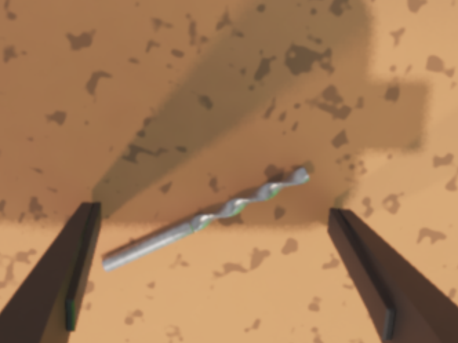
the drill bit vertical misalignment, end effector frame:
0.001 m down.
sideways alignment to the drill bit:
0.003 m left.
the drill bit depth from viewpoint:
0.132 m.
